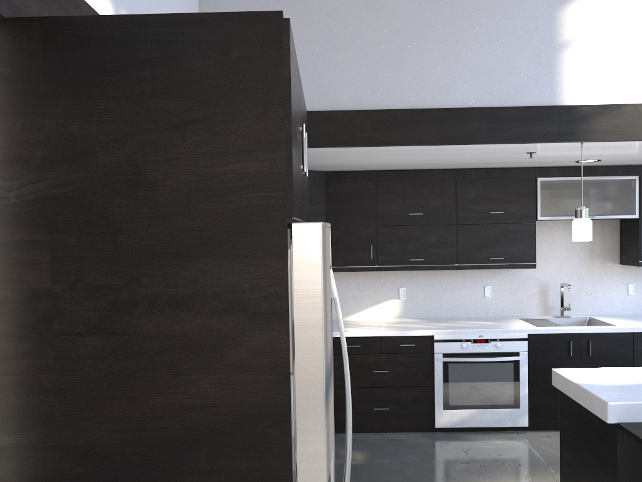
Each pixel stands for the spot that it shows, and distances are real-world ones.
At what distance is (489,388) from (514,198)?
169 cm

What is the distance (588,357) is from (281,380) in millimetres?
4320

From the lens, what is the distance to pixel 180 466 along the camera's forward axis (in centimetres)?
114

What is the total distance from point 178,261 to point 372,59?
7.31 ft

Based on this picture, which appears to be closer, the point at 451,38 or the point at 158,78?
the point at 158,78

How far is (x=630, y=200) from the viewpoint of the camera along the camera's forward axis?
4982mm

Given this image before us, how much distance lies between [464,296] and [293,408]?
446cm

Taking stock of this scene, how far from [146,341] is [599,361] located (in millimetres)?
4548

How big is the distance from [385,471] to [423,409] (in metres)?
0.86

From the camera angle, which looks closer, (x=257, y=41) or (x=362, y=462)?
(x=257, y=41)

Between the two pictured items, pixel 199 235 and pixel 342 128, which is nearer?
pixel 199 235

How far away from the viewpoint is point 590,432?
274cm

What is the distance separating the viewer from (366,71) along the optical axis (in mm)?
3009

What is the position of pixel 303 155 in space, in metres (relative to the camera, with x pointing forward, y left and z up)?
(1.45, 0.04, 0.24)

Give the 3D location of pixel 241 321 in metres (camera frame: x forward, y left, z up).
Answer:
(1.13, 0.16, -0.14)

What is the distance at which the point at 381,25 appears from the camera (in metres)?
3.00

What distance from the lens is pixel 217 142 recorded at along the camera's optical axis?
3.66ft

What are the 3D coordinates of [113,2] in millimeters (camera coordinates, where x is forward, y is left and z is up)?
(1795, 671, 798)

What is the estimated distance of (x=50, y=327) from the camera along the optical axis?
1134 millimetres

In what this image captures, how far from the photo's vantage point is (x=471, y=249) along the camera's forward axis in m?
5.02

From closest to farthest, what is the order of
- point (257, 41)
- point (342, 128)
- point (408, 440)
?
1. point (257, 41)
2. point (342, 128)
3. point (408, 440)

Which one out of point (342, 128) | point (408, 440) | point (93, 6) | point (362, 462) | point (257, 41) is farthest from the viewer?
point (408, 440)

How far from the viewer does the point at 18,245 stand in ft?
3.70
